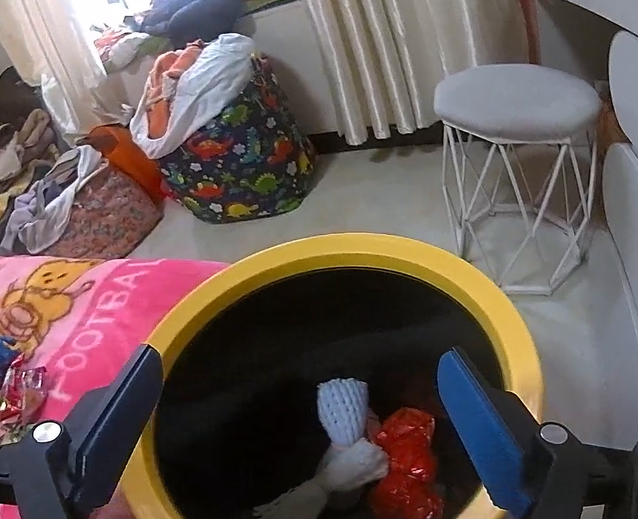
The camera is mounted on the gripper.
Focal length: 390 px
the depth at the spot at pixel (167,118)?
Close to 1.080 m.
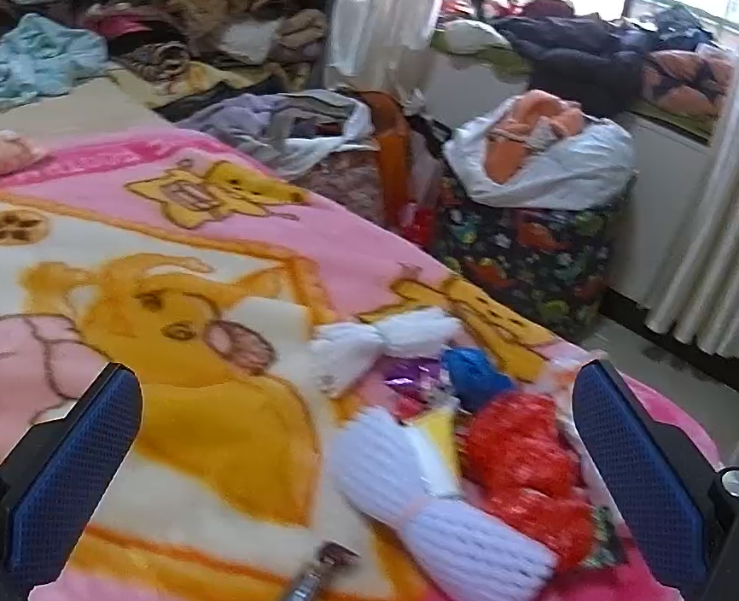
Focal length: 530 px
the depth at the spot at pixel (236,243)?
Close to 0.550 m.
